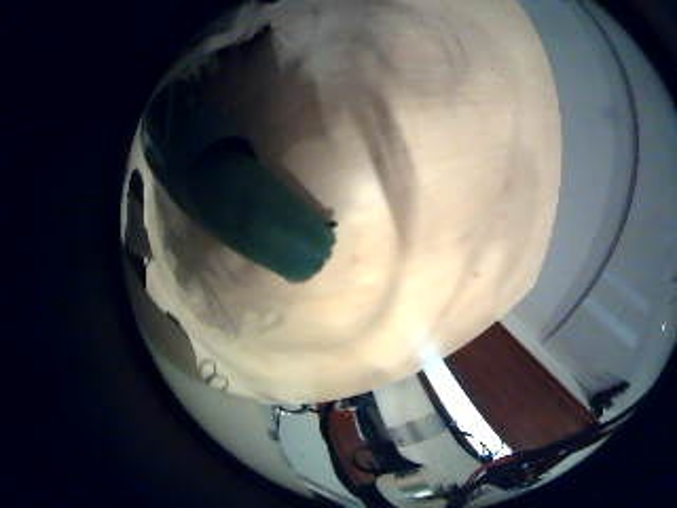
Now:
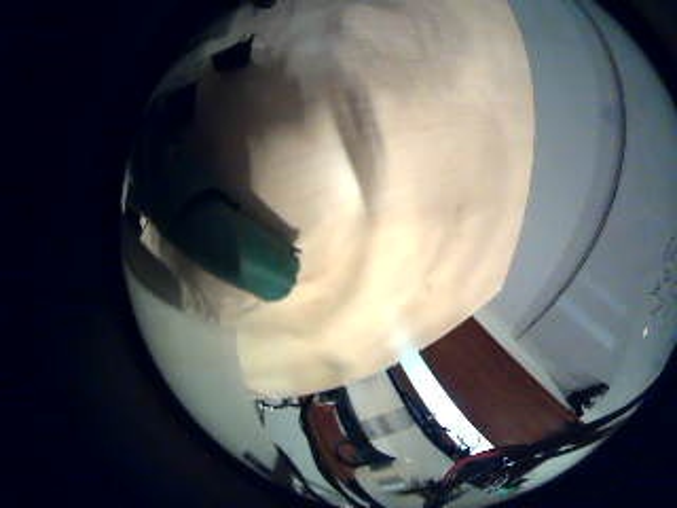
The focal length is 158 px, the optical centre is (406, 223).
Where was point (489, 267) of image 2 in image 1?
[525, 260]
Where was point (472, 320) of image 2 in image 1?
[499, 326]
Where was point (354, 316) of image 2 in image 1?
[388, 312]
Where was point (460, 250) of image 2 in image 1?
[498, 238]
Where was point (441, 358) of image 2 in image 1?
[465, 364]
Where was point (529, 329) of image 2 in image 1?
[557, 330]
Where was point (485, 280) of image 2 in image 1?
[520, 275]
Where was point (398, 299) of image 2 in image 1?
[436, 293]
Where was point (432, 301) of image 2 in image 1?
[469, 297]
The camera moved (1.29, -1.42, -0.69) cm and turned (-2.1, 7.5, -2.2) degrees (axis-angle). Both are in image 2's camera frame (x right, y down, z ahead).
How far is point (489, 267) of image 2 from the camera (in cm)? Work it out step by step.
Match in image 1: (525, 260)
Lens distortion: too large to triangulate
Depth by eye ≈ 19.8 cm
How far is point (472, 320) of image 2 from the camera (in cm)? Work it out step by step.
Match in image 1: (499, 326)
Lens distortion: too large to triangulate
Depth by eye ≈ 116.2 cm
